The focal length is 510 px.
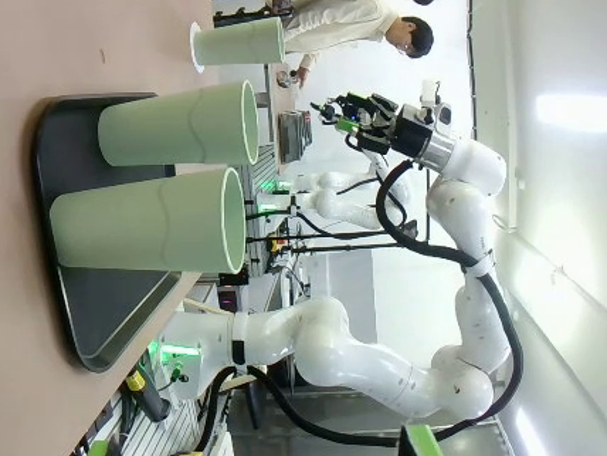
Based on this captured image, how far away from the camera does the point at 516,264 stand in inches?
157.11

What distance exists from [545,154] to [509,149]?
0.679 meters

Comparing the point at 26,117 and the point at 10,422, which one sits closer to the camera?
the point at 10,422

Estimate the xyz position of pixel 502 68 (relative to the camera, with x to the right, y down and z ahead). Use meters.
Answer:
(1.647, -1.320, 3.890)

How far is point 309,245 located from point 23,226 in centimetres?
276.4

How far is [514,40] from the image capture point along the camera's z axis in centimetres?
367.3

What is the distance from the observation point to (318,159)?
11.454 feet

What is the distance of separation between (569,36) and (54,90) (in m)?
3.282

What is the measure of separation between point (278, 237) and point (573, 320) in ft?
6.607

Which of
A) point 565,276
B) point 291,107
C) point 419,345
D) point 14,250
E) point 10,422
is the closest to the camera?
point 10,422

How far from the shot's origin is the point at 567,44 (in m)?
2.865

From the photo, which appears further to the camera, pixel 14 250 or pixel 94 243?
pixel 94 243

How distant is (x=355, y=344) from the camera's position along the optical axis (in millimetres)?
957

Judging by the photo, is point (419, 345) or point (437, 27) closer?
point (437, 27)

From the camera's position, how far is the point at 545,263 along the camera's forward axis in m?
3.464

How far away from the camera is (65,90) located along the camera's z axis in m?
0.436

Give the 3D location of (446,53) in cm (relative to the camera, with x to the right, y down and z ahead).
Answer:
(112.1, -136.9, 376.4)

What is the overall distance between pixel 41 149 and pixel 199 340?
693 mm

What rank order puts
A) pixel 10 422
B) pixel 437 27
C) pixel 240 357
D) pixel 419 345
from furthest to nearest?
pixel 419 345, pixel 437 27, pixel 240 357, pixel 10 422

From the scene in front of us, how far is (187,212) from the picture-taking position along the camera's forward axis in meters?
0.373

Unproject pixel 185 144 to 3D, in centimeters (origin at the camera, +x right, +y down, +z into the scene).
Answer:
(-11.4, -8.3, 48.7)

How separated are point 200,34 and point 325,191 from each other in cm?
193.9

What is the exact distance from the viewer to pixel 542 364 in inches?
138.10
